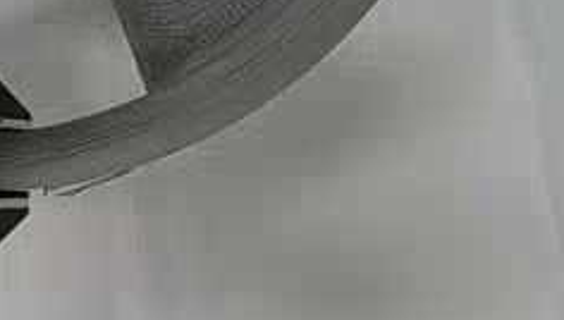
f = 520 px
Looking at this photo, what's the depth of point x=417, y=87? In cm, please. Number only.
34.2
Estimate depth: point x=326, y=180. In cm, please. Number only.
31.2
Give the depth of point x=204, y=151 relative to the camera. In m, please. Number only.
0.290
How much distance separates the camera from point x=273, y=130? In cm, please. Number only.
30.5
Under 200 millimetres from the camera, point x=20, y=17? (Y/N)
N.
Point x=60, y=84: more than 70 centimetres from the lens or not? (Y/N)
N.
